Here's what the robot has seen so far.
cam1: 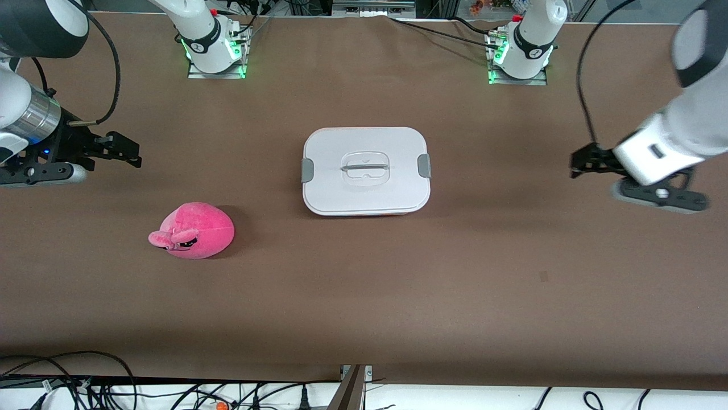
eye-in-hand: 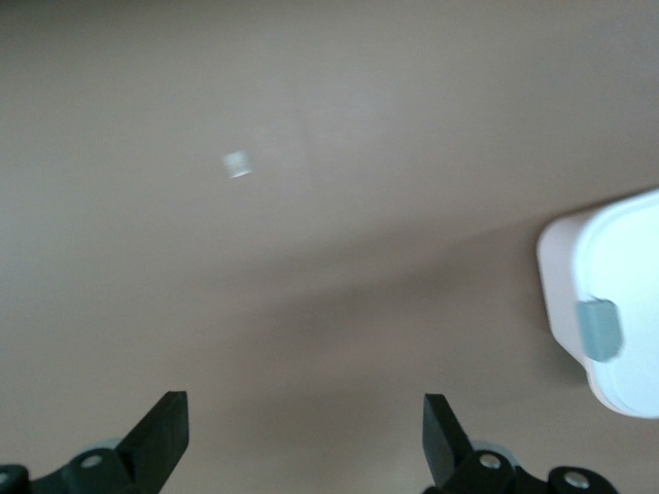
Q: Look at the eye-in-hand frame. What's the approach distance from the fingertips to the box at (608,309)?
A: ~22.8 cm.
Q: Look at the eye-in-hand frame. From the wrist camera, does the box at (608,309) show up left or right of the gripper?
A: Right.
